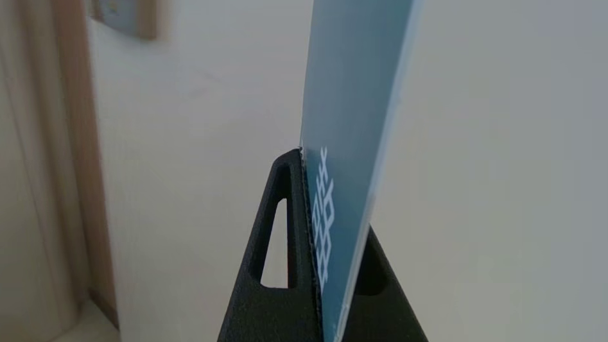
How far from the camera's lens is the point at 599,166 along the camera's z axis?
0.755ft

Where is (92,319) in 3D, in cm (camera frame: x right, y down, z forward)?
(-55.3, 38.8, 100.9)

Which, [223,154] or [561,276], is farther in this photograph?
[223,154]

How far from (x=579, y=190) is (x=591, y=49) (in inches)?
2.97

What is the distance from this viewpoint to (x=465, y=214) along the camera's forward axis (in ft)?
0.912

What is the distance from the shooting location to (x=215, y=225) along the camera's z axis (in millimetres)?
430

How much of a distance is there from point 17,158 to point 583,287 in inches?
33.53

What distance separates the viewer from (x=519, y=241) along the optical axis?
267 millimetres

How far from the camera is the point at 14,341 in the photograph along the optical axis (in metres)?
0.877

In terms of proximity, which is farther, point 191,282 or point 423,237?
point 191,282

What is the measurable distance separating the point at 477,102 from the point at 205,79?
0.217 meters

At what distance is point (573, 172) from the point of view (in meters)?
0.237

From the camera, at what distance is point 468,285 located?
0.298 metres

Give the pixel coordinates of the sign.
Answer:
[359,102]

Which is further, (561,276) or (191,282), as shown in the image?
(191,282)

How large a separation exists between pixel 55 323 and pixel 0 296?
19.5 centimetres

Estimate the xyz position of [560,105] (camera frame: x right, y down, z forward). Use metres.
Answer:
(0.133, -0.034, 0.227)

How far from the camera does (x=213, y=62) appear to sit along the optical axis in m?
0.341
